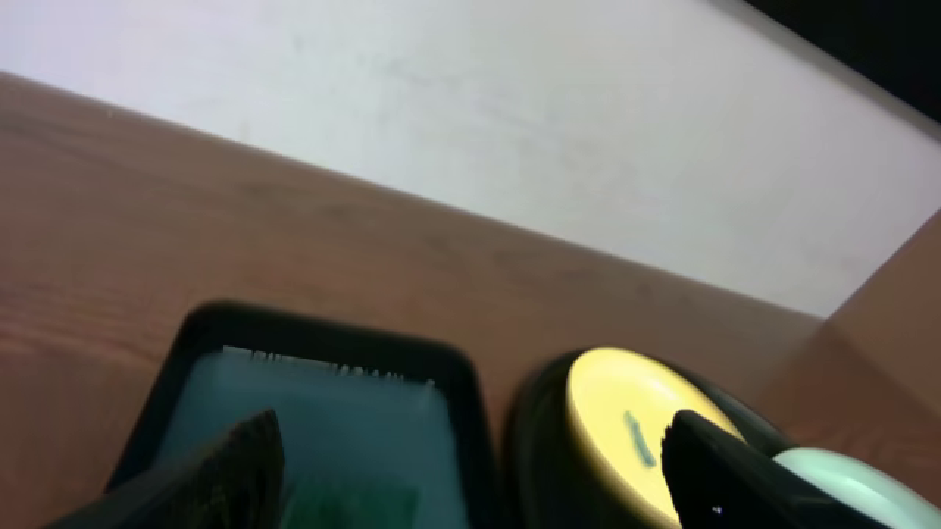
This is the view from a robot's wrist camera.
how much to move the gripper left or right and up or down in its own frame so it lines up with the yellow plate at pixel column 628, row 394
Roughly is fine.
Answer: right: 15 centimeters, down: 23 centimeters
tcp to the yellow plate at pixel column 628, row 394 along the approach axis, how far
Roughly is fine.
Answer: 28 centimeters
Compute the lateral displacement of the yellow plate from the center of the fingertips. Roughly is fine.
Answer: right: 15 centimeters
